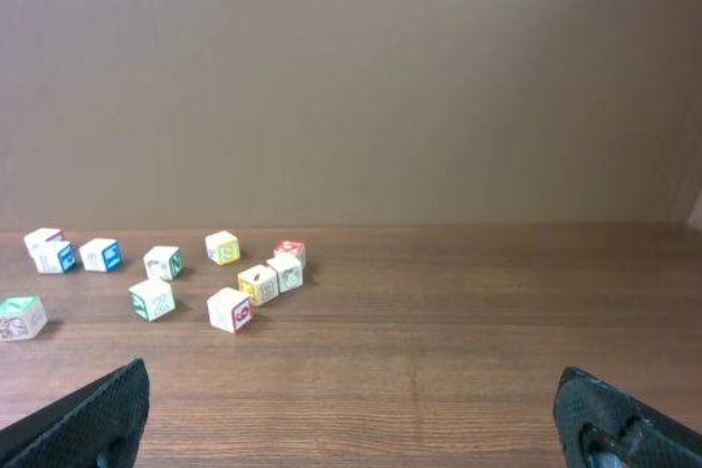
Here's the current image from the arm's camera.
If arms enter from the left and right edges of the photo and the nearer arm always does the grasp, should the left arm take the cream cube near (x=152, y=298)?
Yes
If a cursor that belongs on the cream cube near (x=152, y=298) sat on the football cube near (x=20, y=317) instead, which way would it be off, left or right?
Left
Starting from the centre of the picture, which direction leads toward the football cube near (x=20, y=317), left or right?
Left
